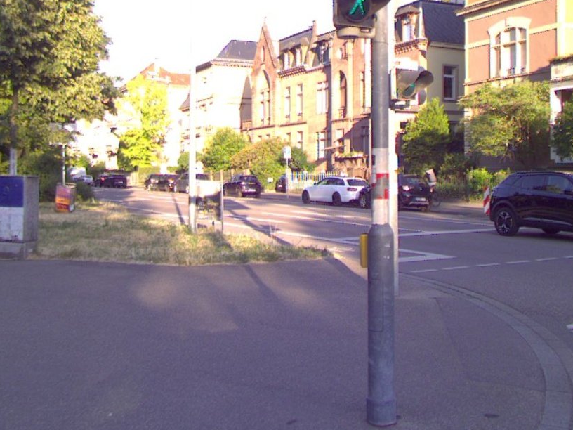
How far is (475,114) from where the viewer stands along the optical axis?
3484 centimetres

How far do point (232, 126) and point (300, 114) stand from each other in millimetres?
6923

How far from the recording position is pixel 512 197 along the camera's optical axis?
17215mm

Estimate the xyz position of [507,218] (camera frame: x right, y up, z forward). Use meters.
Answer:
(5.38, -0.07, 17.47)

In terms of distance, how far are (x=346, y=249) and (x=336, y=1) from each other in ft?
34.5

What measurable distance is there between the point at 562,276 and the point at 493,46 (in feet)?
104

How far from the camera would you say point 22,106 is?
66.2 feet

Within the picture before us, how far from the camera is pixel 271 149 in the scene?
59.1 meters

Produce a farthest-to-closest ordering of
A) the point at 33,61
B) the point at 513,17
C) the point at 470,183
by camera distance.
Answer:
the point at 513,17 → the point at 470,183 → the point at 33,61

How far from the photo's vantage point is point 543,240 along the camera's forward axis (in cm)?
1516

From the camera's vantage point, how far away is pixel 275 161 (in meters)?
57.4

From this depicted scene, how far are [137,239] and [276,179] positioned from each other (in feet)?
137

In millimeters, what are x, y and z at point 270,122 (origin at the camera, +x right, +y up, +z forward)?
(-1556, 8411, 65498)

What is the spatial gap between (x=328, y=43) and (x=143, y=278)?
167 ft

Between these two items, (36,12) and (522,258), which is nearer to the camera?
(522,258)

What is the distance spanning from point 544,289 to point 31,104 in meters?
16.1

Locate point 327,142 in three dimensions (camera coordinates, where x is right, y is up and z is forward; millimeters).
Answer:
(3340, 5803, 58049)

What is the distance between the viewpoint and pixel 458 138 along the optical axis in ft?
145

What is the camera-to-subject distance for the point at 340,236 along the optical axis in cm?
1690

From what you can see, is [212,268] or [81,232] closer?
[212,268]

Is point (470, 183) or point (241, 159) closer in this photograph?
point (470, 183)

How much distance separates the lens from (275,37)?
66.5 meters

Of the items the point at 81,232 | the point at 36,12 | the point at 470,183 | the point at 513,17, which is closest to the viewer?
the point at 81,232
